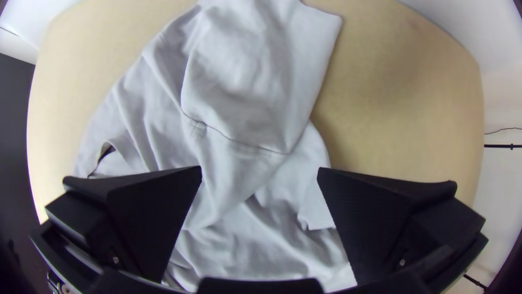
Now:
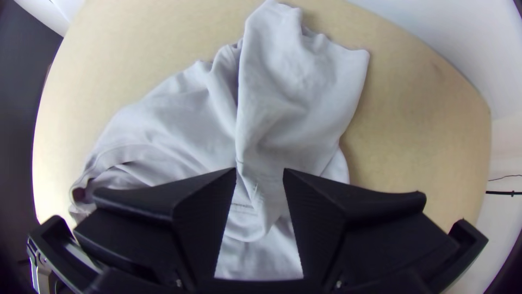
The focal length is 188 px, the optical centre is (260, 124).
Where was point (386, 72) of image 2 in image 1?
[357, 36]
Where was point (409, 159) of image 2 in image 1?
[395, 125]
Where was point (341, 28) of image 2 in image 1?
out of view
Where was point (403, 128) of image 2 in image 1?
[384, 93]
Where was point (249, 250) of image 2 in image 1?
[239, 244]
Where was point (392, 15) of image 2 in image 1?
out of view
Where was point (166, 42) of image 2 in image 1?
[121, 47]
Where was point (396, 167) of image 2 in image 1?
[382, 137]
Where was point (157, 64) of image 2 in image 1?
[116, 71]
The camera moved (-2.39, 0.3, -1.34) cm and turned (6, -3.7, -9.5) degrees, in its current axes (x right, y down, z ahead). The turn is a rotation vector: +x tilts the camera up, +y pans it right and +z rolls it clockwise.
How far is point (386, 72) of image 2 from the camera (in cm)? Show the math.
Same point in image 1: (357, 36)
Lens distortion: too large to triangulate
Depth ≈ 20.5 cm
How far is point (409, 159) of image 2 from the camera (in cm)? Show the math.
Same point in image 1: (395, 125)
Lens distortion: too large to triangulate
Depth ≈ 18.8 cm
